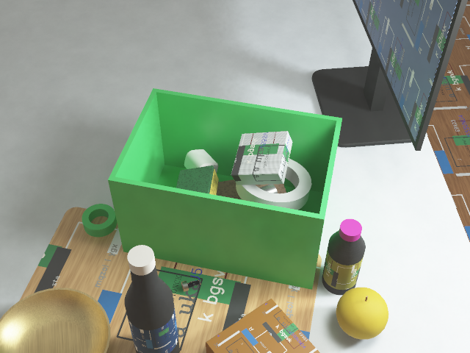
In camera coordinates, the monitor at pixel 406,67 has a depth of 97.0 centimeters.
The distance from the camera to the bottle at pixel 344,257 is 88.0 centimeters.
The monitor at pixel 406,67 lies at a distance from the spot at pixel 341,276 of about 33.4 centimeters.
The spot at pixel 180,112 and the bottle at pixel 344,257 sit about 35.1 centimeters from each other.
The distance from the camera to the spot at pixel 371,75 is 118.4 centimeters.
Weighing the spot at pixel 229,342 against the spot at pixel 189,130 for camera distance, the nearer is the spot at pixel 229,342.
